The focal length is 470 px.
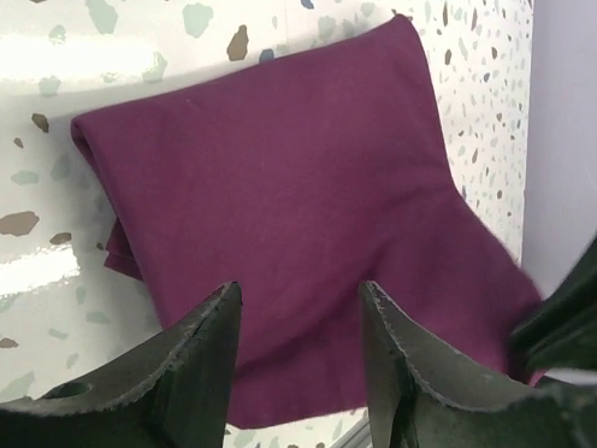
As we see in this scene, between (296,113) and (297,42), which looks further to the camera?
(297,42)

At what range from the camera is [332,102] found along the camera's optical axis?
0.314 meters

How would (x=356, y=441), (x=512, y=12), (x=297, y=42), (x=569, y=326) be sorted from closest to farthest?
(x=569, y=326)
(x=297, y=42)
(x=356, y=441)
(x=512, y=12)

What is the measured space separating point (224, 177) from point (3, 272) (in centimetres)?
11.6

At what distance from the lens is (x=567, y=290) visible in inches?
10.84

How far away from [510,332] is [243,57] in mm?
250

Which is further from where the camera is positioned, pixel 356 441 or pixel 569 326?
pixel 356 441

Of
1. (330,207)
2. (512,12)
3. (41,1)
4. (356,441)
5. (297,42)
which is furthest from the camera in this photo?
(512,12)

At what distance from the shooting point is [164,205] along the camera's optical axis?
0.240 meters

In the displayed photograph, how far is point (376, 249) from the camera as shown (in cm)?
34.8

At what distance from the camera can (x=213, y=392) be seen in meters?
0.106

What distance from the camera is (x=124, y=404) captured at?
0.207 feet

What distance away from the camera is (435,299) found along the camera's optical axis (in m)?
0.321

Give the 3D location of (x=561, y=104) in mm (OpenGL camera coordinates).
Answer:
(419, 191, -713)

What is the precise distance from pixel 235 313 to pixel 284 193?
0.164 meters

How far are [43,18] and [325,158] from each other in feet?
0.569

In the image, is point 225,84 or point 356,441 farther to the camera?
point 356,441

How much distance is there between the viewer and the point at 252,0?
0.310m

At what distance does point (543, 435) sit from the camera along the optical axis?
35mm

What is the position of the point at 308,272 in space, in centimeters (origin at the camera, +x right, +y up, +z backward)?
(0.7, -3.2, -31.0)

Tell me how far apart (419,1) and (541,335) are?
1.113 ft

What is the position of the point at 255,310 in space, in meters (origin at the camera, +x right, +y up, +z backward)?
(-0.025, -0.051, -0.283)
